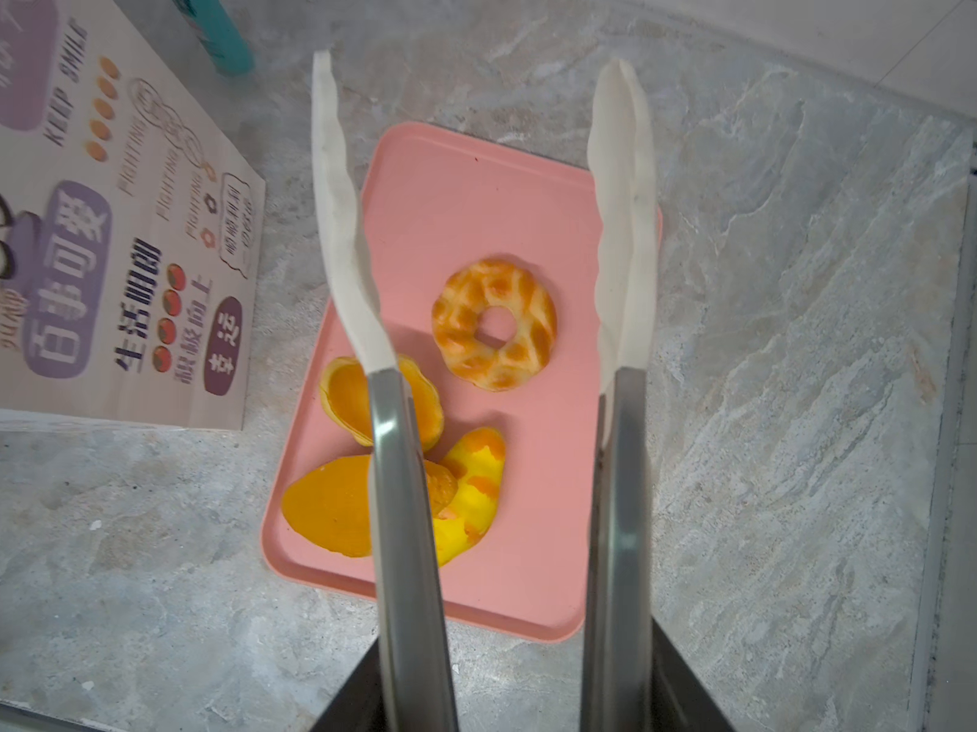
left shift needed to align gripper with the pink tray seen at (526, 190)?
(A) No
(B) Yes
A

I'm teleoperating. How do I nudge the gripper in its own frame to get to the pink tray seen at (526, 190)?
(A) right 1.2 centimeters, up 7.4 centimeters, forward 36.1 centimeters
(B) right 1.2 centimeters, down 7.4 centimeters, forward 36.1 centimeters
A

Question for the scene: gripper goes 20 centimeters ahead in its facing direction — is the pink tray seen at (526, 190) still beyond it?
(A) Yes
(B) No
A

